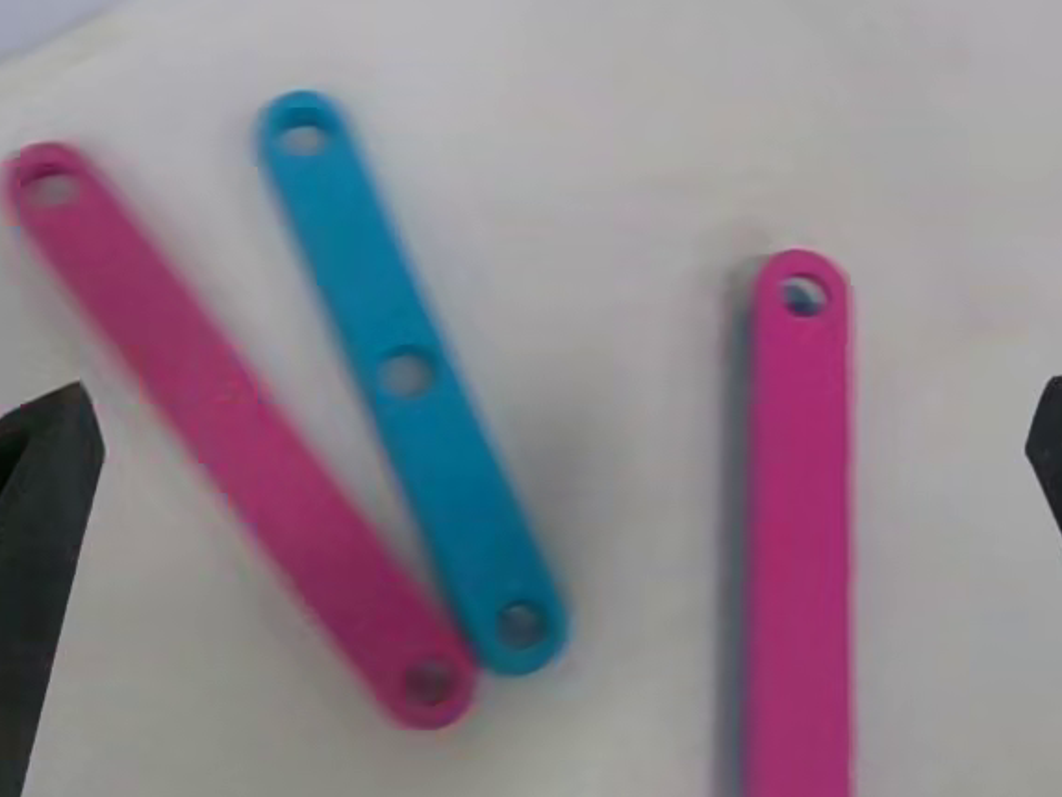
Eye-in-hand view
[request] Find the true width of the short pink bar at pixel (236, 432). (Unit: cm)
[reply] 1.8 cm
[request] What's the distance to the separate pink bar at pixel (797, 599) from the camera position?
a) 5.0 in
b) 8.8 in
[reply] b
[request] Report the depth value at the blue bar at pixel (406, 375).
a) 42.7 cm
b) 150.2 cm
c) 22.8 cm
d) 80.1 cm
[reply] c
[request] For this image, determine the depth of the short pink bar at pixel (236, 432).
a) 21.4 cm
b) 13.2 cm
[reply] a
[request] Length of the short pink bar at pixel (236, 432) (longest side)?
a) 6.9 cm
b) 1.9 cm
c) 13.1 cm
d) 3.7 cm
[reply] c
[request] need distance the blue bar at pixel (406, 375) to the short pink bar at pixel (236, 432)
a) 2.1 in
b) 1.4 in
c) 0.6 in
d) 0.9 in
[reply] b
